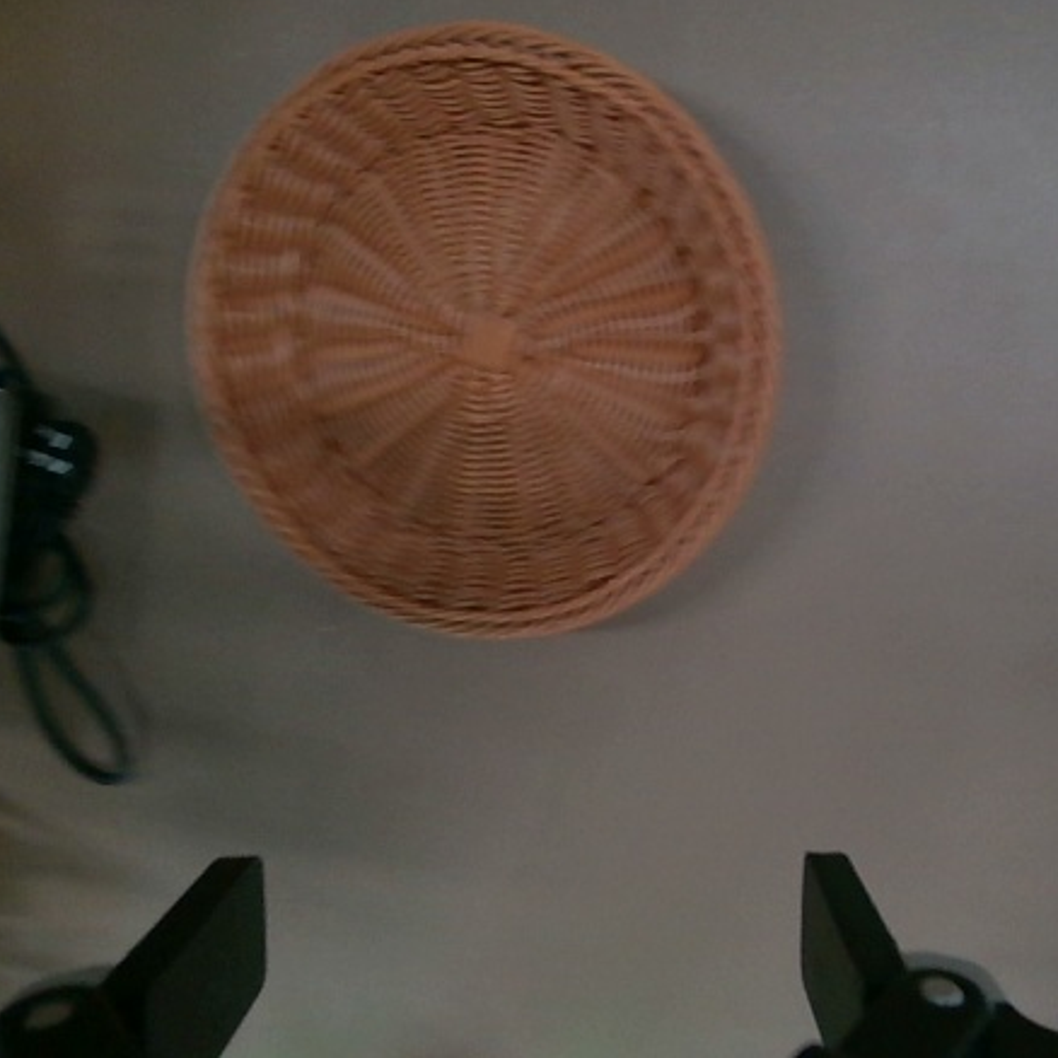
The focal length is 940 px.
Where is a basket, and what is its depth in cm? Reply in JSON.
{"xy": [489, 322], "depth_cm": 49.4}
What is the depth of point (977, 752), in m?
0.525
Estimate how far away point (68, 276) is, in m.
0.526
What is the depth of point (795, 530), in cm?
51.0
